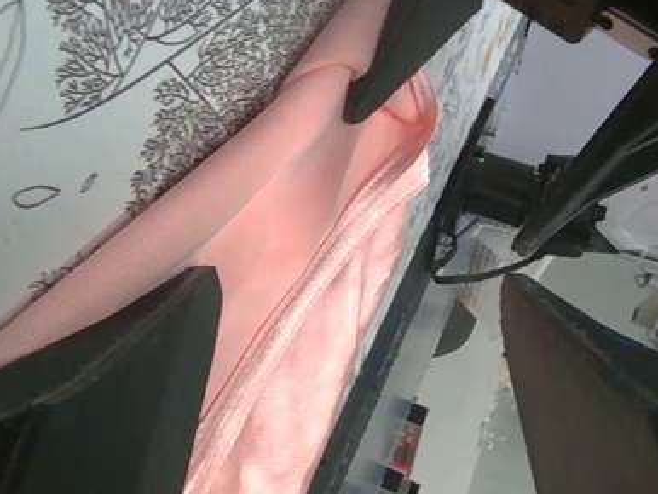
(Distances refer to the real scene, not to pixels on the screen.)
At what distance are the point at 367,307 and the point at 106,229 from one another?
17.8cm

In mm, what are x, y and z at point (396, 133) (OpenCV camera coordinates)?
(25, -42, 245)

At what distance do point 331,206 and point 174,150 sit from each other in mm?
88

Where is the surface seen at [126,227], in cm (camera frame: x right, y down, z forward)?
(-3.6, -0.4, 12.2)

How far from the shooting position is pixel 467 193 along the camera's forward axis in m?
0.610

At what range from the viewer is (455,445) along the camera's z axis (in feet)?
8.790

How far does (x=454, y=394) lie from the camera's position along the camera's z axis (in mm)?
2763

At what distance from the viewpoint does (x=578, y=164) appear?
6.95 inches

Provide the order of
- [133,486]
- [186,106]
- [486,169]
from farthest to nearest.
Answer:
[486,169]
[186,106]
[133,486]

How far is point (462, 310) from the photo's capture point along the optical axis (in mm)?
1482

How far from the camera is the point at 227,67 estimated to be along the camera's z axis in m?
0.138

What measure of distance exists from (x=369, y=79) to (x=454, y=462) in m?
2.669

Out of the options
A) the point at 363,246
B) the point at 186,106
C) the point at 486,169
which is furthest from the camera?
the point at 486,169

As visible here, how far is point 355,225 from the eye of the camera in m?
0.228

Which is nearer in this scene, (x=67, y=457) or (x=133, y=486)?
(x=67, y=457)

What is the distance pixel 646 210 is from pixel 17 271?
51.6 cm

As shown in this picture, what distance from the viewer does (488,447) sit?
282.6 cm

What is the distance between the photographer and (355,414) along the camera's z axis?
1.504ft

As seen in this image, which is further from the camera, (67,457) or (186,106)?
(186,106)

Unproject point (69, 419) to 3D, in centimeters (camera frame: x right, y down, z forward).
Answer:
(-3.0, 2.0, 7.9)

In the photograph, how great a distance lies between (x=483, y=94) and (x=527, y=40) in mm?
272

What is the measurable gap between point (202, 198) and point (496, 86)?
2.000 feet
